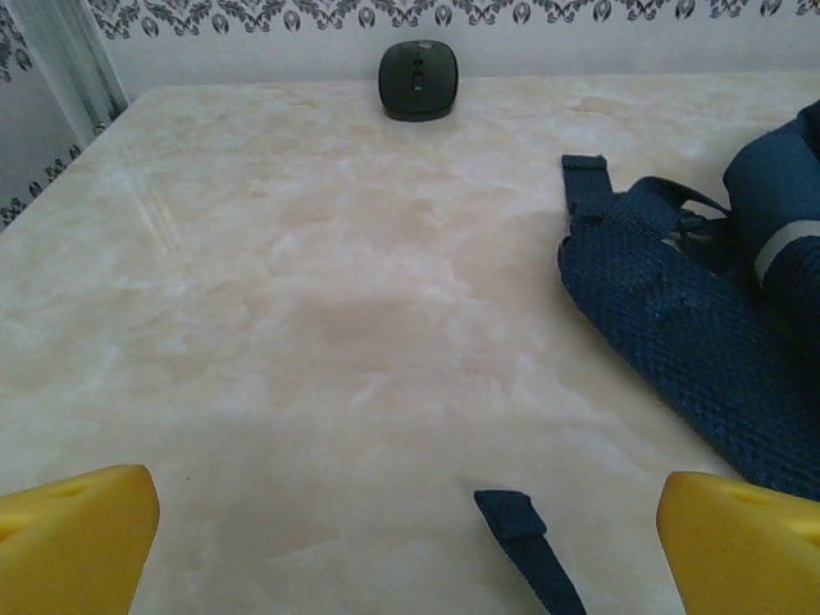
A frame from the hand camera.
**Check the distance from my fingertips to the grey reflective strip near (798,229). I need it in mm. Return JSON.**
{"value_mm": 181}

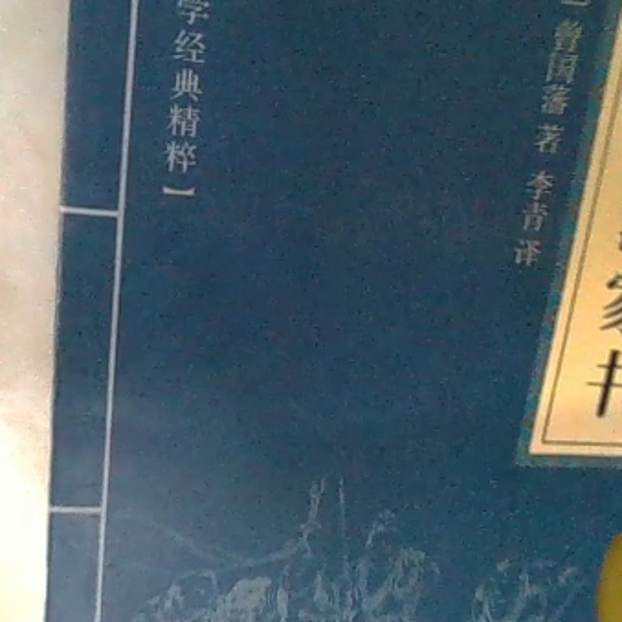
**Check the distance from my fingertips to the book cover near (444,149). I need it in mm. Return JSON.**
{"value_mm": 71}

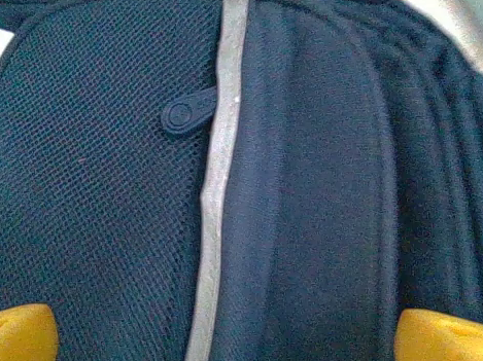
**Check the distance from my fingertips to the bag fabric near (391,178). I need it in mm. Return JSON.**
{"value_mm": 66}

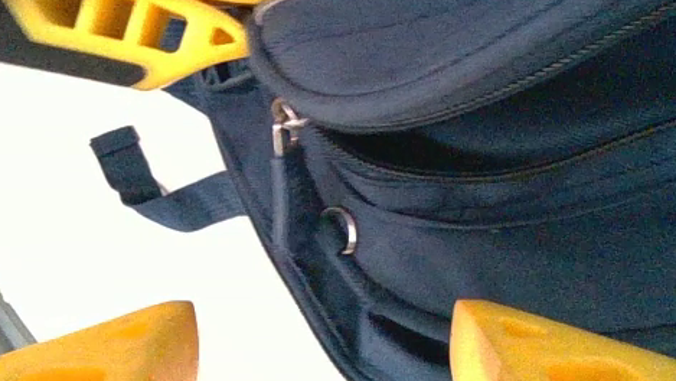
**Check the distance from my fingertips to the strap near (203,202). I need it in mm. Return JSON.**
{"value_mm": 208}

